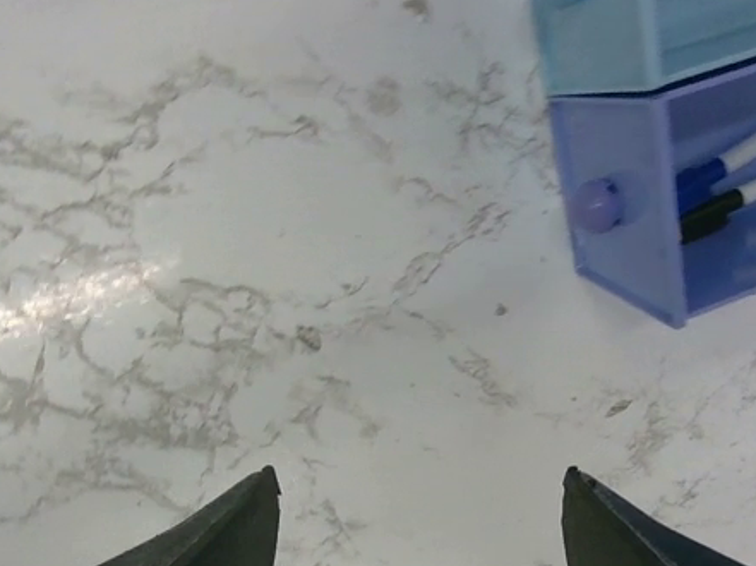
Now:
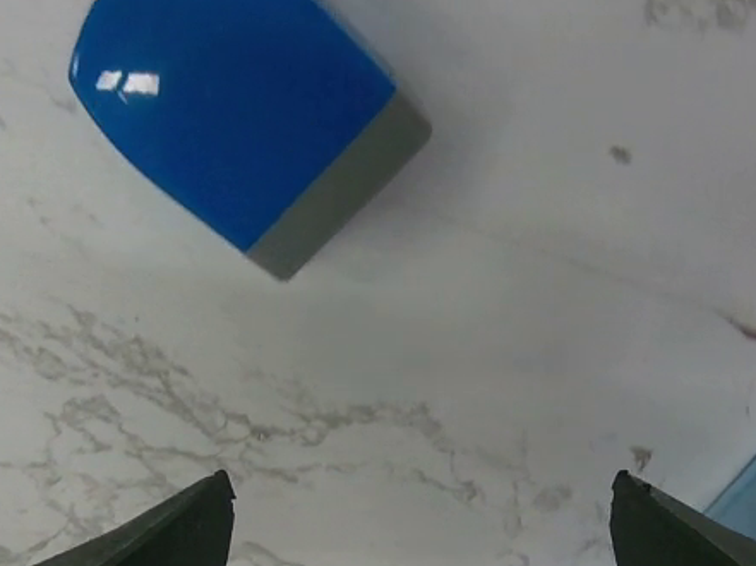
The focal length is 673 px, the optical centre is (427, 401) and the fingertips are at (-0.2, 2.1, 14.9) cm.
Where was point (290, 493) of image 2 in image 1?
[174, 204]
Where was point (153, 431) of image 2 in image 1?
[38, 194]
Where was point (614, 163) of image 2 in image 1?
out of view
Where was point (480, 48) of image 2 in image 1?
out of view
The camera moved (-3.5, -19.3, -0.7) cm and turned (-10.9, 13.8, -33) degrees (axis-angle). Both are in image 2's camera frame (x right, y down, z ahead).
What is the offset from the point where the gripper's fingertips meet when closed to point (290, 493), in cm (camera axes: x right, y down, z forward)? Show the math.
Same point in image 1: (174, 204)
Lens distortion: small
Corrected for the turn = (174, 204) rotated by (10.9, -13.8, 33) degrees = (169, -157)
Disparity in y = -157 - 493 = -650 px
Pixels from centre = -157 - 401 = -558 px
Depth = (focal length * move down - pixels from centre * move ahead) / disparity = (673 * (-19.3) - (-558) * (-0.7)) / (-650) = (-12988.9 - 390.6) / (-650) = -13379.5 / (-650) = 20.6 cm
Right of the camera = (x - centre x) * depth / focal length = (290 - 427) * 20.6 / 673 = -4.2 cm
Down from the camera = (y - centre y) * depth / focal length = (493 - 401) * 20.6 / 673 = 2.8 cm
From the fingertips = (right, down, depth) - fingertips = (-4.2, 2.8, 20.6) - (-0.2, 2.1, 14.9) = (-4.0, 0.7, 5.7) cm
Between the fingers? no
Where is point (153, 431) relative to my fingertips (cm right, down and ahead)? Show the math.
Same point in image 1: (38, 194)
Lens distortion: small
Corrected for the turn = (38, 194) rotated by (10.9, -13.8, 33) degrees = (12, -302)
Disparity in y = -302 - 431 = -733 px
Pixels from centre = -302 - 401 = -703 px
Depth = (focal length * move down - pixels from centre * move ahead) / disparity = (673 * (-19.3) - (-703) * (-0.7)) / (-733) = (-12988.9 - 492.1) / (-733) = -13481 / (-733) = 18.4 cm
Right of the camera = (x - centre x) * depth / focal length = (153 - 427) * 18.4 / 673 = -7.5 cm
Down from the camera = (y - centre y) * depth / focal length = (431 - 401) * 18.4 / 673 = 0.8 cm
From the fingertips = (right, down, depth) - fingertips = (-7.5, 0.8, 18.4) - (-0.2, 2.1, 14.9) = (-7.3, -1.3, 3.5) cm
Between the fingers? no
